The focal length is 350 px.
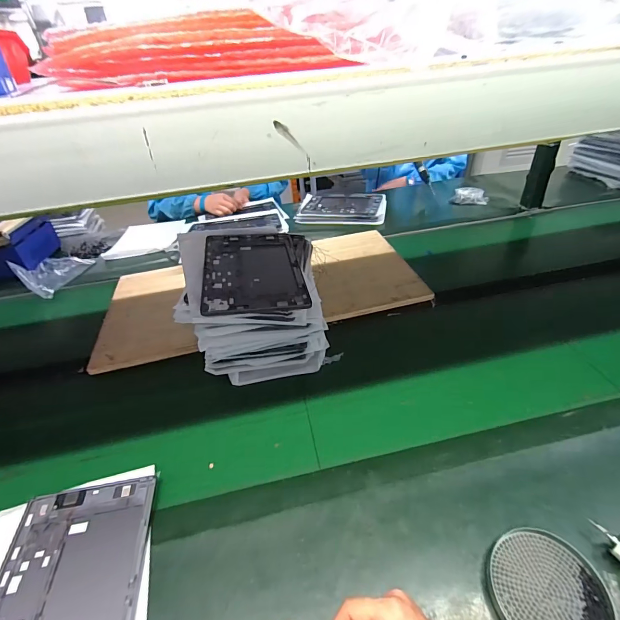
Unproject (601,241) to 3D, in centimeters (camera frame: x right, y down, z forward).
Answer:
(116.4, -27.3, 136.4)

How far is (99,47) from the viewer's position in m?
0.288

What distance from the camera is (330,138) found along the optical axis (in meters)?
0.227

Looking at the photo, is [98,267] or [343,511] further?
[98,267]

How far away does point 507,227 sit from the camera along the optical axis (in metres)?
1.115

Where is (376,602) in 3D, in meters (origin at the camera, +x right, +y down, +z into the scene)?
(0.063, 0.273, 0.330)

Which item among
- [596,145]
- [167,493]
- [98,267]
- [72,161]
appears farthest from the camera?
[596,145]

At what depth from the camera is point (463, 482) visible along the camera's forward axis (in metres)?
0.461

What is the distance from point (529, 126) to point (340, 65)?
0.495ft

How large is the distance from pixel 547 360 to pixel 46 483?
82.0 cm

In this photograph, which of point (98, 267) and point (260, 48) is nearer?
point (260, 48)

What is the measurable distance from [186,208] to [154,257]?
0.305 meters

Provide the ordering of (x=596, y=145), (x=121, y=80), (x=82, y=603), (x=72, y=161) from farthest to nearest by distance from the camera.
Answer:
(x=596, y=145) > (x=82, y=603) > (x=121, y=80) > (x=72, y=161)

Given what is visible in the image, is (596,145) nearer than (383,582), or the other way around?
(383,582)

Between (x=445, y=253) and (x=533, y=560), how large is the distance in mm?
1062

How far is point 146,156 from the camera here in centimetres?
21.4

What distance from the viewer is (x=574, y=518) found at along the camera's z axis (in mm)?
422

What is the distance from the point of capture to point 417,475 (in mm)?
472

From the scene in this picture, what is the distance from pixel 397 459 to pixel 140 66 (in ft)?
1.725

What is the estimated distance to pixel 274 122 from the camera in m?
0.215

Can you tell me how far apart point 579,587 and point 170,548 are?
45.7 cm

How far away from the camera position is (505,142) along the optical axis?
0.248 metres

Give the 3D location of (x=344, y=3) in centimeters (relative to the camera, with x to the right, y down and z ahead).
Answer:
(3.0, -26.4, 29.6)
